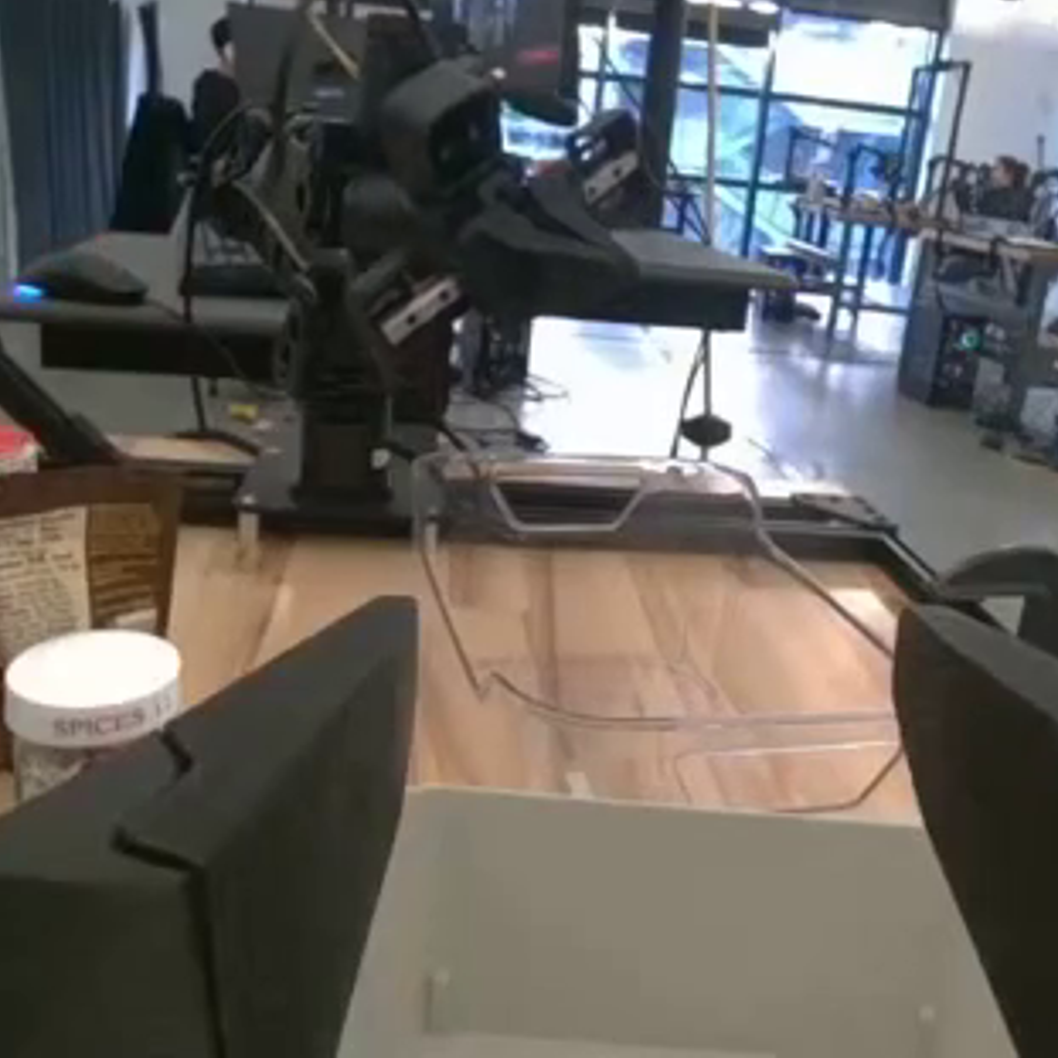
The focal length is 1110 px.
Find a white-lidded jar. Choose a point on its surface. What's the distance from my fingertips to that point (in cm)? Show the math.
Where the fingertips would meet: at (684, 639), depth ~ 10.9 cm
White-lidded jar: at (90, 685), depth ~ 29.0 cm
Forward = object depth - fingertip depth = 29.0 - 10.9 = 18.1 cm
Right of the fingertips ~ -13.9 cm
Down from the fingertips ~ 4.3 cm
Straight-line distance = sqrt(forward**2 + right**2 + down**2) = sqrt(18.1**2 + (-13.9)**2 + 4.3**2) = 23.2 cm
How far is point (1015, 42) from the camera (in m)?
4.749
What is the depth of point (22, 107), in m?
5.079
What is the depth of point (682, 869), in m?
0.302
